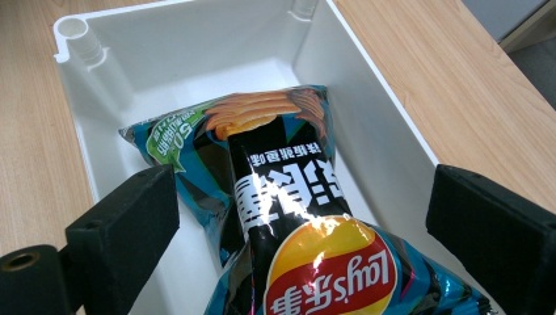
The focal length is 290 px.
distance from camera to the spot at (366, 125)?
~225 mm
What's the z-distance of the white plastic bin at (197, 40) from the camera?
~227 mm
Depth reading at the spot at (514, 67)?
~350 mm
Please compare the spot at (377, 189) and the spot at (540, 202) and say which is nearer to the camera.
the spot at (377, 189)
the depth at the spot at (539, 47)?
~1330 mm
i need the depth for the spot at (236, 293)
~115 mm
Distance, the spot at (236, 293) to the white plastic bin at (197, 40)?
~192 mm
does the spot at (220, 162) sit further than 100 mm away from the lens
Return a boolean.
true
